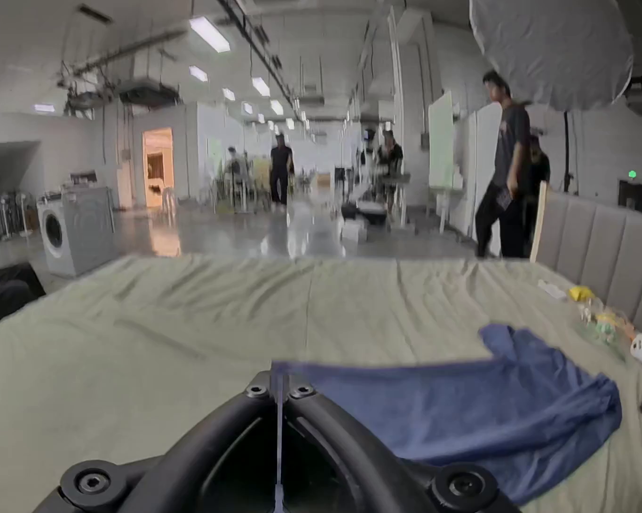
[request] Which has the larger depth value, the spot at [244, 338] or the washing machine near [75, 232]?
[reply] washing machine near [75, 232]
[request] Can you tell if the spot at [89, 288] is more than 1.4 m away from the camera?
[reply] no
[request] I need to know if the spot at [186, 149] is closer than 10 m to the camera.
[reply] yes
